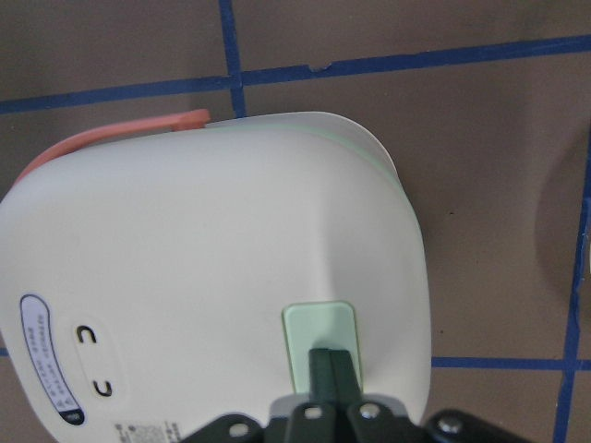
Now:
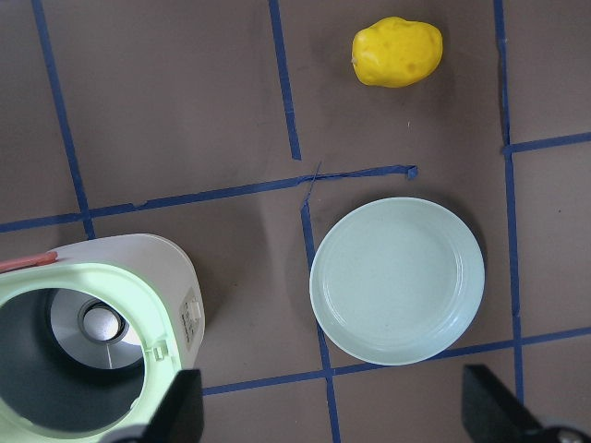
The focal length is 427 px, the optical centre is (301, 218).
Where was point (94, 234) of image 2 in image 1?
[245, 111]
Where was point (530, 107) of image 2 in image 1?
out of view
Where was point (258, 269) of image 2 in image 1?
[494, 191]
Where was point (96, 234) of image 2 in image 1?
[248, 111]
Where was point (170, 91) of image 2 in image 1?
out of view
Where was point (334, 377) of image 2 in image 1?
[578, 373]
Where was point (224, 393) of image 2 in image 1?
hidden
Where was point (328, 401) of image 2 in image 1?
[558, 405]
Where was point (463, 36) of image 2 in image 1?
out of view
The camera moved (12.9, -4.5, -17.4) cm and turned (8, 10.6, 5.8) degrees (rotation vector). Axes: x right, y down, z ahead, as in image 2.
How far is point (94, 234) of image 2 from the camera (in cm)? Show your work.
Match in image 1: (245, 111)
Lens distortion: small
Without the rotation = (245, 111) rotated by (-8, -10.6, -5.8) degrees = (156, 180)
Shift in x = 156 − 94 = 62 px
Pixels from centre = 156 − 301 = -145 px
Depth = (focal length × move right − pixels from centre × move ahead) ÷ shift = (427 × 12.9 − (-145) × (-17.4)) ÷ 62 = (5508.3 − 2523) ÷ 62 = 2985.3 ÷ 62 = 48.2 cm
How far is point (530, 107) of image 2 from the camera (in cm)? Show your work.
Match in image 1: out of view, so can't triangulate
Estimated depth ≈ 47.5 cm
